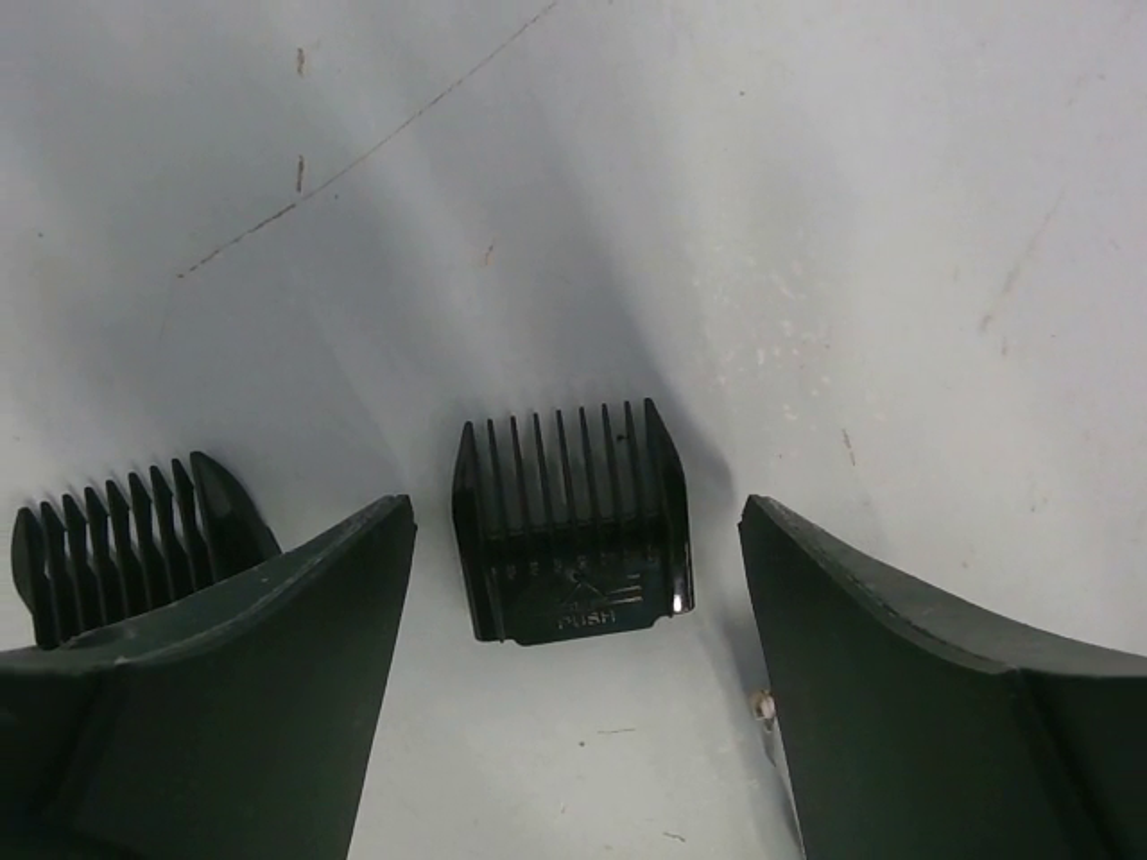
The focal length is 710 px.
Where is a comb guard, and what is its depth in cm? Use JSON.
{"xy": [570, 547], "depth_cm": 15.3}
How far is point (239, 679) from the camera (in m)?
0.075
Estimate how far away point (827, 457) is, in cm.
16.0
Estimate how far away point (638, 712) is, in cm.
17.8
